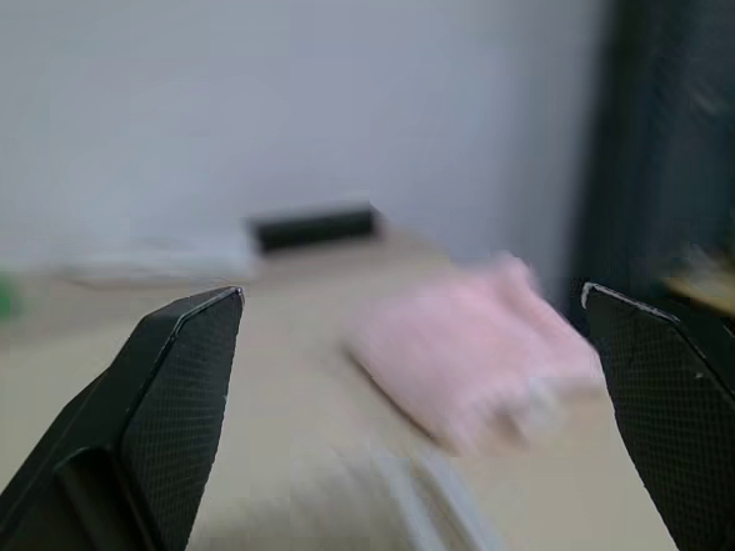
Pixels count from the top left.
(1) what is distance of the spot at pixel (641,30) to the camera
Solution: 815 mm
(2) distance from camera to the spot at pixel (493,280)?
Solution: 413 mm
(3) quick q: the spot at pixel (514,282) farther from cam than the spot at pixel (530,441)? (yes/no)
Solution: yes
(4) Please determine how far apart the spot at pixel (493,280) and the spot at pixel (179,517) are.
Solution: 370 mm
(5) Which is farther away in this picture, the spot at pixel (179,517) or the spot at pixel (468,168)?
Solution: the spot at pixel (468,168)
(6) I'd like the distance from the camera to the spot at pixel (668,115).
Solution: 813 mm
(7) How much distance lies between the spot at pixel (514,282) and the spot at pixel (468,168), point to point?
Solution: 465 mm
